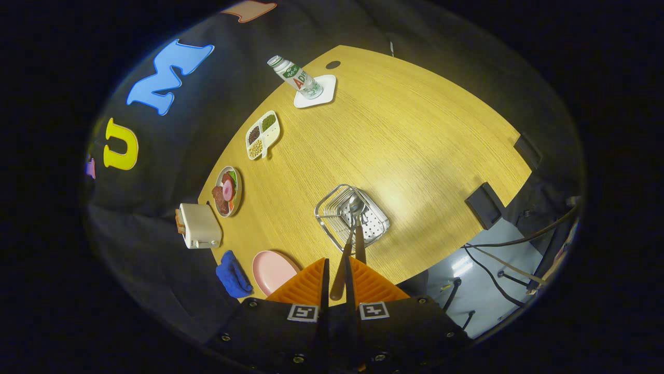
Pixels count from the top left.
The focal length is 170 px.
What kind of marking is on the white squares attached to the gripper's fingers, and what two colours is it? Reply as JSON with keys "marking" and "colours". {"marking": "square fiducial tag pattern", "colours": ["black", "white"]}
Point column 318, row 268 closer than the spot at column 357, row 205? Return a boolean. True
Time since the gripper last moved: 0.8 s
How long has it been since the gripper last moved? 0.8 seconds
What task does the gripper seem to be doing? Handling utensils at a metal basket
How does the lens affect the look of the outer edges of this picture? The wide fisheye lens leaves the edges curved and surrounded by black.
